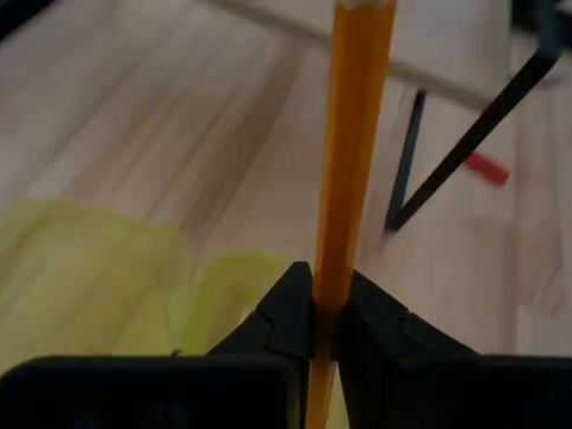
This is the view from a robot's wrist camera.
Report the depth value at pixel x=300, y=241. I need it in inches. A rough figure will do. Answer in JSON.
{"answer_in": 12}

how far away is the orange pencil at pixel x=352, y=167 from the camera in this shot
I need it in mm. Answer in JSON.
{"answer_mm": 60}

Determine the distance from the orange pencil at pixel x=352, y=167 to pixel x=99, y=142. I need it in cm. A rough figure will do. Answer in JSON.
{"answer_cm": 31}

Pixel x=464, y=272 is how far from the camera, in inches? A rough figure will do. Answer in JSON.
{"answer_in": 13}

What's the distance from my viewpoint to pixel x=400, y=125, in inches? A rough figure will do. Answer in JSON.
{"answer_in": 16}

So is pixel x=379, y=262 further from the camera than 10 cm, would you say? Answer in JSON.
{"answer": true}

